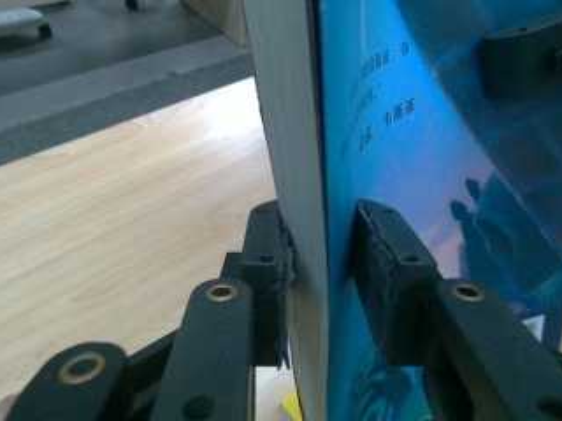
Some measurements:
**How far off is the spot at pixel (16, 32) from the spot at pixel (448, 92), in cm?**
189.6 cm

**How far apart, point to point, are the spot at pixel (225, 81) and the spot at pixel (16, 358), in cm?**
140.0 cm

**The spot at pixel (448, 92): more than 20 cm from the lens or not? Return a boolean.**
false

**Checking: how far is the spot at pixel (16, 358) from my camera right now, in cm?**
26.2 cm

